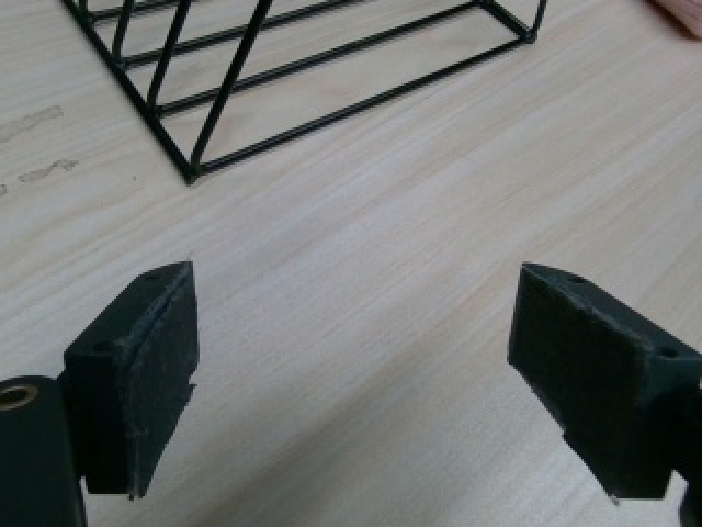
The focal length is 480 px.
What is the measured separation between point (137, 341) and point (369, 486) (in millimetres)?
85

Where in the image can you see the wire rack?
[288, 75]

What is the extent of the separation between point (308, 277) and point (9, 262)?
0.092 metres

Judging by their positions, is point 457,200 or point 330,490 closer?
point 330,490

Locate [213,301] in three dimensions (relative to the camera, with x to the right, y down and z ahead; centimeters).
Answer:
(-4.2, 1.2, 14.4)

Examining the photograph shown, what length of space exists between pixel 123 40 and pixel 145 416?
0.184 m

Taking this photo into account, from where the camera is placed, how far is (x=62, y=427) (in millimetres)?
55

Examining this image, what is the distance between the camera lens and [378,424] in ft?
0.446

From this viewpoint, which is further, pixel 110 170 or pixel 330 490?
pixel 110 170

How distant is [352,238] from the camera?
166mm

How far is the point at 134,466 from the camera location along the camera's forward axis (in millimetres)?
67

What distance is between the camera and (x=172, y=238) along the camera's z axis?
15.1 centimetres

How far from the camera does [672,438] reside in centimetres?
7.2

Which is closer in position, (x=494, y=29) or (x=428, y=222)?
(x=428, y=222)

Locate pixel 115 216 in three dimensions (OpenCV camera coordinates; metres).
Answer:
(-0.078, -0.016, 0.151)

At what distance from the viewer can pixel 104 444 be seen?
0.065 meters

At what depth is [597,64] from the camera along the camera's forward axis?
25.4 cm

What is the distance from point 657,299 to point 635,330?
126 mm
